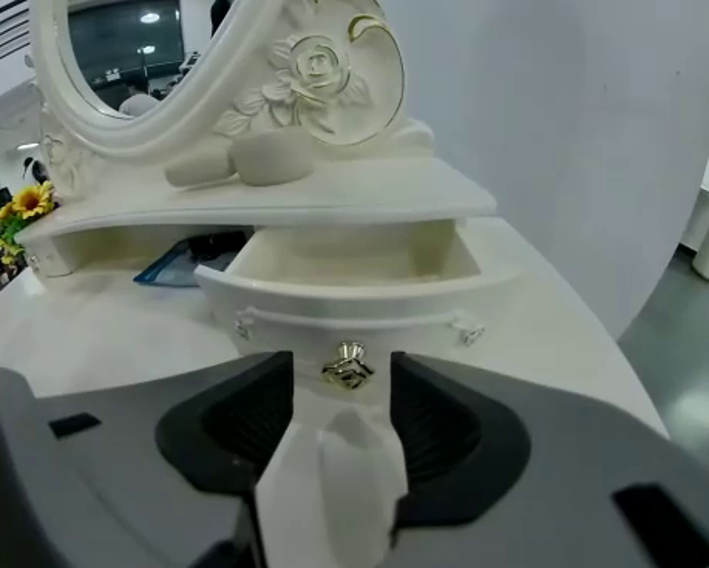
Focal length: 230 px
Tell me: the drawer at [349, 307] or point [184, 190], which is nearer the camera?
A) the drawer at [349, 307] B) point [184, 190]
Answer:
A)
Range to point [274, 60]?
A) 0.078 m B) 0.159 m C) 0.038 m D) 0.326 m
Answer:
B)
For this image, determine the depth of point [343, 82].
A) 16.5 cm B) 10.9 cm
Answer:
A)
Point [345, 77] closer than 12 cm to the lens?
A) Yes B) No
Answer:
B)
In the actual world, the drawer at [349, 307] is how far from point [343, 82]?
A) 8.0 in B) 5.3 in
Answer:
A)
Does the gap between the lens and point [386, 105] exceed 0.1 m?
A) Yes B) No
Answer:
A)
